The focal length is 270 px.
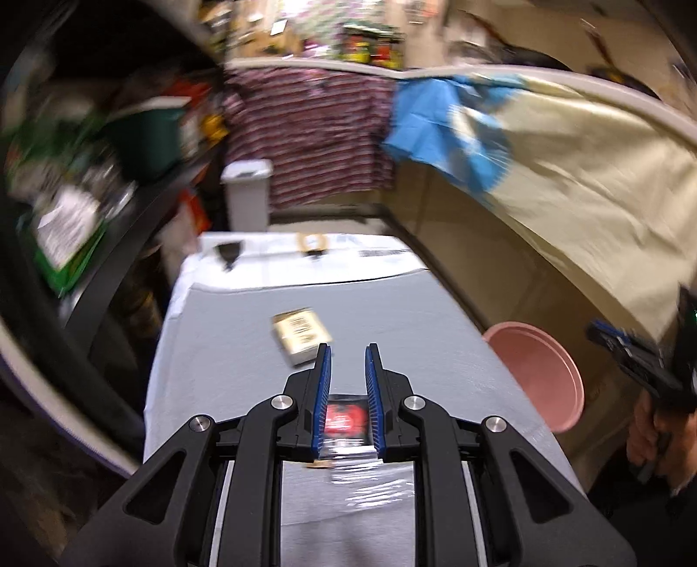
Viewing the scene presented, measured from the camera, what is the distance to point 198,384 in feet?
0.87

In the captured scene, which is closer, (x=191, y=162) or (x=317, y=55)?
(x=191, y=162)

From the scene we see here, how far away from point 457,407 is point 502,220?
52.7cm

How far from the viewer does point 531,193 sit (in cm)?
50.0

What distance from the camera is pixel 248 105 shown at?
3.016ft

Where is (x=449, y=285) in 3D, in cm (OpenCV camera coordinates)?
(40.5, 0.7, 102.7)

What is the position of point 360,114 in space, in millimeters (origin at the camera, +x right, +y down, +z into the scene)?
(54, -800, 1089)

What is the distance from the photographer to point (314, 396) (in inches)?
3.24

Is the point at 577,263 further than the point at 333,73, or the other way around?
the point at 333,73

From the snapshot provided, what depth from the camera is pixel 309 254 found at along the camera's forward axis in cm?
51.1

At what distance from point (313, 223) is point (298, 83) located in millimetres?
722

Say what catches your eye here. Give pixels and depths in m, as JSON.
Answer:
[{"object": "wrapper", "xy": [346, 420], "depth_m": 0.267}, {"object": "tan box", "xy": [300, 335], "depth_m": 0.331}]

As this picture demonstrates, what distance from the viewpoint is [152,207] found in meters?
0.33

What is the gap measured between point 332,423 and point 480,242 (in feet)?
2.40

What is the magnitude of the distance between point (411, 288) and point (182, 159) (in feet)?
2.16

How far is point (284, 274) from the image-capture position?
0.47 metres

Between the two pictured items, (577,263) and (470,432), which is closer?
(470,432)

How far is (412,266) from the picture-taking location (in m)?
0.52
